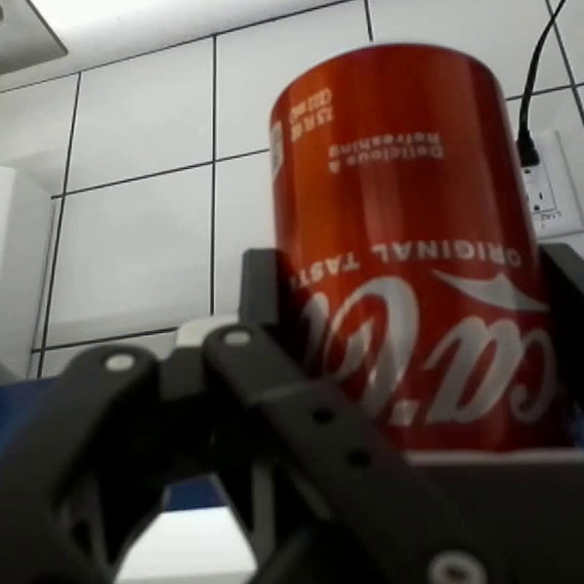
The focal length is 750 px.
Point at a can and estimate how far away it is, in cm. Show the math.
Position in the image: (407, 183)
Edge pixels: (287, 280), (533, 233)
Size in pixels = √((533 − 287)² + (280 − 233)²) = 250 px
Real size ≈ 5.0 cm
Distance from the camera = focal length × real size / size in pixels = 750 × 5.0 / 250 = 15.0 cm
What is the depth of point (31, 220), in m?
0.849
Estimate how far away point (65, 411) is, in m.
0.105
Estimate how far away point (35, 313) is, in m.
0.816
